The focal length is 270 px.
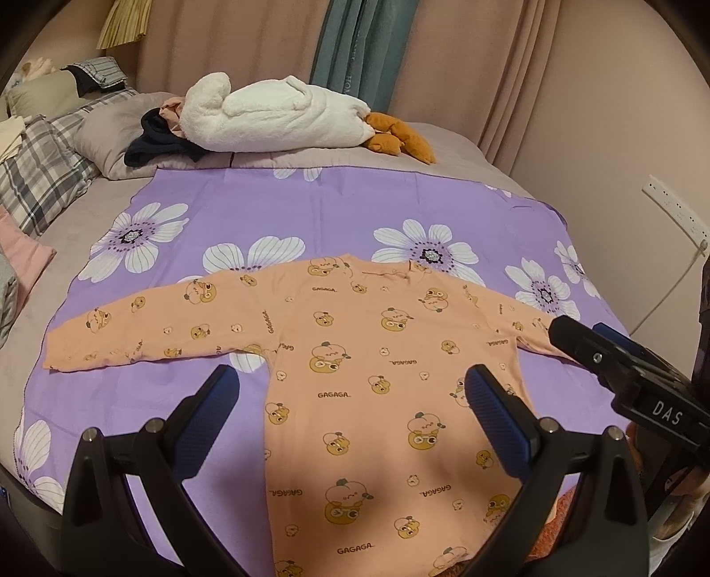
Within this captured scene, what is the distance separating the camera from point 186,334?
0.28 meters

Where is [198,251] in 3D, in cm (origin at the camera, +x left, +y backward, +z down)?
(25.8, -39.0, -6.4)

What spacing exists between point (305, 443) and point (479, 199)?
0.70 m

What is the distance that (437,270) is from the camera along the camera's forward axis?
463 mm

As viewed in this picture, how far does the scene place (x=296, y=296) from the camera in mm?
365

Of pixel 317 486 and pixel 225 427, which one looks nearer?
pixel 317 486

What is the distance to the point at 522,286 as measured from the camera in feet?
1.66

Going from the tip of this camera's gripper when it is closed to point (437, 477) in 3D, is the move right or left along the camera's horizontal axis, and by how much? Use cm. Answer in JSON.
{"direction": "right", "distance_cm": 8.3}

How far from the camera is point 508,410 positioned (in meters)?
0.07

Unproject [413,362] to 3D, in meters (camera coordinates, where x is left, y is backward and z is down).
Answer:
(-0.072, -0.325, 0.089)

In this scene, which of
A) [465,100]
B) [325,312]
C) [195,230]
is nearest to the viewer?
[325,312]

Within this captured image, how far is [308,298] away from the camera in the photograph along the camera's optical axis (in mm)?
368

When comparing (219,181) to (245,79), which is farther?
(245,79)

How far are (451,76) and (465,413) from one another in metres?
1.50

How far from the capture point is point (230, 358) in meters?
0.28

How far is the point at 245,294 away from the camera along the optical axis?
34.3 cm

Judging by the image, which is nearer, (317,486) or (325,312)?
(317,486)

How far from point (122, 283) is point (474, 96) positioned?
165.1 cm

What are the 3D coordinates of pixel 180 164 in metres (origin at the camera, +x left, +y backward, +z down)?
(0.461, -0.553, -0.330)

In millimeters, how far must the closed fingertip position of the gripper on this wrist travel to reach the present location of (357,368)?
181

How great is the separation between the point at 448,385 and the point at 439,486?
12.6 centimetres

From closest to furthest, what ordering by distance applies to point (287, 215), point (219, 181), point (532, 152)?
point (287, 215) < point (219, 181) < point (532, 152)

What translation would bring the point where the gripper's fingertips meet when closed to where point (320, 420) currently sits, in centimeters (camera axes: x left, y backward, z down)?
(3.5, -11.7, 9.4)

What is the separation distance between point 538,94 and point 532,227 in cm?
122.3

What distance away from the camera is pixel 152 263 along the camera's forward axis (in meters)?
0.35

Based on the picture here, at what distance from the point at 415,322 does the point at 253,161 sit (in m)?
0.55

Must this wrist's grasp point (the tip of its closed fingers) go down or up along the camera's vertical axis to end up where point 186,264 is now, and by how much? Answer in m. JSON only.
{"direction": "up", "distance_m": 0.075}
